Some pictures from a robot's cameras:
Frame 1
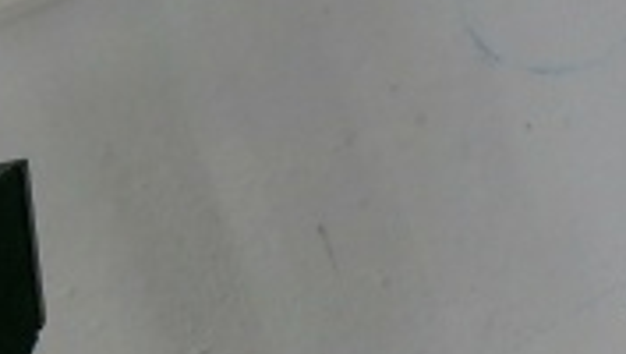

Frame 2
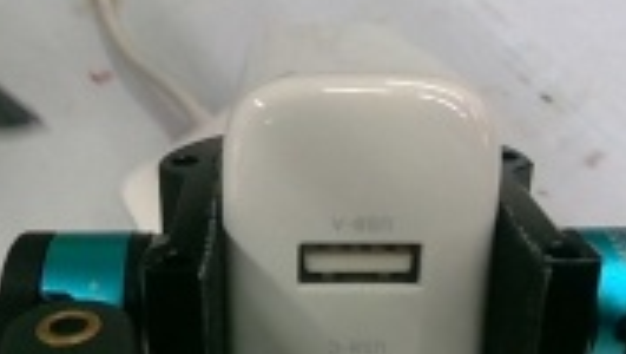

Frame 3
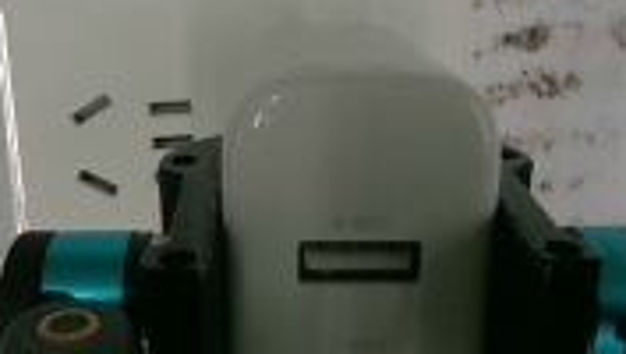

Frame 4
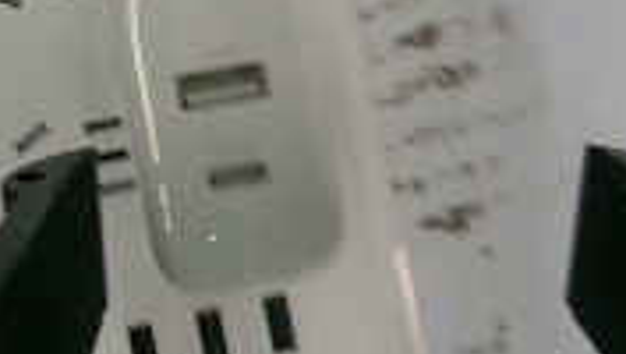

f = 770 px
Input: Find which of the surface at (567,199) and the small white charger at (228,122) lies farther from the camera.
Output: the surface at (567,199)
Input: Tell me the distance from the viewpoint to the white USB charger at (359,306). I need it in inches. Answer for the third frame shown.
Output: around 3.4 in
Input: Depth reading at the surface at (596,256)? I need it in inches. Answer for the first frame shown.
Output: around 9.7 in
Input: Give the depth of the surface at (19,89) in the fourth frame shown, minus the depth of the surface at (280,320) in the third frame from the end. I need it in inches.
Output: 2.4 in
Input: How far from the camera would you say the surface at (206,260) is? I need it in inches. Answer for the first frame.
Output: around 8.2 in
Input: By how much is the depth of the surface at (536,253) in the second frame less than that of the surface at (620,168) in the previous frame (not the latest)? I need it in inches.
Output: 4.0 in
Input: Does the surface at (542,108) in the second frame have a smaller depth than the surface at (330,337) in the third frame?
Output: nope
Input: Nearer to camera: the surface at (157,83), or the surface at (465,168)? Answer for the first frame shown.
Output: the surface at (157,83)
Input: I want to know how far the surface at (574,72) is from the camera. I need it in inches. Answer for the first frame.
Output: around 9.3 in
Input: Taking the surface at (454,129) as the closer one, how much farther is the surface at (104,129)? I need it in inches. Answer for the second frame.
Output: around 10.8 in
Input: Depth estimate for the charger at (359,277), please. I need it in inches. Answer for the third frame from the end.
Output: around 3.4 in
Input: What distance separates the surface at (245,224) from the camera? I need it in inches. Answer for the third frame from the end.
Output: around 3.3 in
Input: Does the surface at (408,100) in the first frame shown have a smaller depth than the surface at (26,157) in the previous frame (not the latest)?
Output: nope
